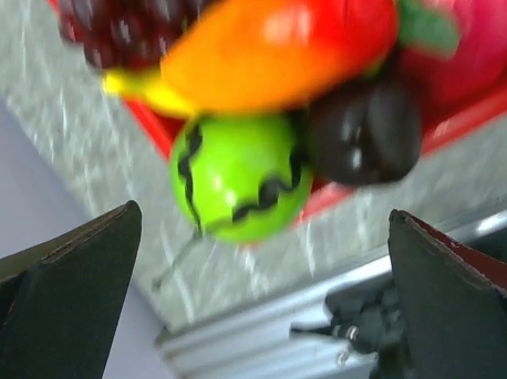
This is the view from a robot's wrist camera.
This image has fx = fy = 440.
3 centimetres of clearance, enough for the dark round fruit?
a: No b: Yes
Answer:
a
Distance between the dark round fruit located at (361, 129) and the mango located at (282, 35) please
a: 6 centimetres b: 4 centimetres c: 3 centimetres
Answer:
a
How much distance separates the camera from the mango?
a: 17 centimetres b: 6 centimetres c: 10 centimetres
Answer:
a
